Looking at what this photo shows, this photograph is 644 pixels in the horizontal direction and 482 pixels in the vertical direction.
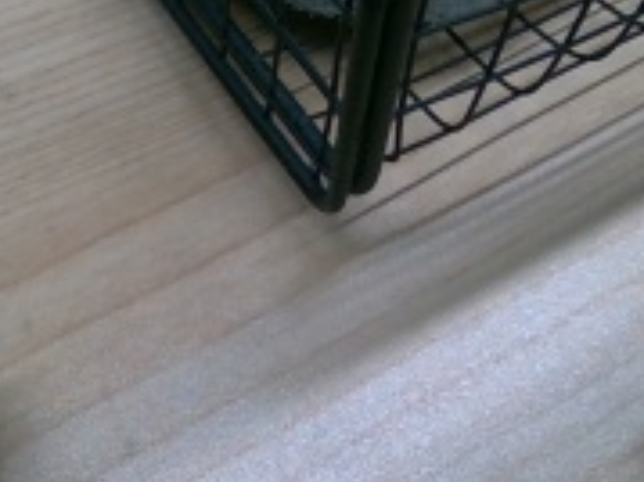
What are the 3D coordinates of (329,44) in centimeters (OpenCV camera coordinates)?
(0.1, -3.3, 13.6)

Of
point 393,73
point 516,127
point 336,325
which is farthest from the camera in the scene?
point 516,127

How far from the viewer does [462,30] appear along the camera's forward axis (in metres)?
0.137

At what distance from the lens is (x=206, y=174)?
12.1 cm

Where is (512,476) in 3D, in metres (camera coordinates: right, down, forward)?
(0.024, 0.030, 0.100)

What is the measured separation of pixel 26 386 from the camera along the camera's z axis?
0.101m

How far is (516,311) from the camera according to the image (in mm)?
112

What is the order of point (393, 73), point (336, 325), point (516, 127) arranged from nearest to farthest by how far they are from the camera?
point (393, 73)
point (336, 325)
point (516, 127)

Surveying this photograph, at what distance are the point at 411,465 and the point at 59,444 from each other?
46mm

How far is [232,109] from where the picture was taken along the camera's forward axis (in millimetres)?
128

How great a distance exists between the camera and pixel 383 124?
0.093 meters

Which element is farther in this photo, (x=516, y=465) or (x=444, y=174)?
(x=444, y=174)

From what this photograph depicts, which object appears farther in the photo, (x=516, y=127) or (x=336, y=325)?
(x=516, y=127)

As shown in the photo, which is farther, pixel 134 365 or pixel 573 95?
pixel 573 95

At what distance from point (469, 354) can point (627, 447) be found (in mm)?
23

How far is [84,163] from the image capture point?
0.120 metres

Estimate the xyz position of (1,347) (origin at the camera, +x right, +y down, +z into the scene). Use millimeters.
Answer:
(-44, 15, 104)

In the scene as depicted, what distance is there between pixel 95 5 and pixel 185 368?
7.1cm

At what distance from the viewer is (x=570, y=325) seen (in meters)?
0.111

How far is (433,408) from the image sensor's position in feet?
0.340

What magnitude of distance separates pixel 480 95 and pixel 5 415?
8.1 centimetres

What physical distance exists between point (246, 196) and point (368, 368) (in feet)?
0.108
